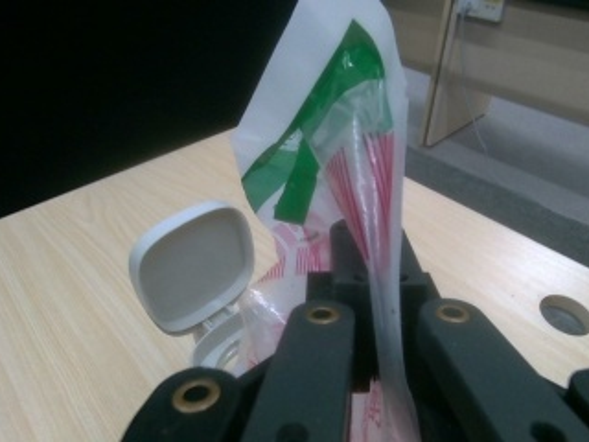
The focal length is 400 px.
Quick one: depth of the surface at (575,256)?
~1219 millimetres
Do you think the surface at (32,221) or the surface at (142,26) is closer to the camera?
the surface at (32,221)
Along the viewing direction, how far away is the surface at (30,63)?
~570 millimetres
How far is the surface at (512,35) from me, looking through this camera?
~1298 millimetres
Camera-wise, the surface at (172,85) or the surface at (580,24), which is closer?
the surface at (172,85)
Straight-line distance, the surface at (172,85) to the surface at (142,26)?
~101 millimetres
I'm wondering how far the surface at (32,221) is from the surface at (30,63).
~229 millimetres
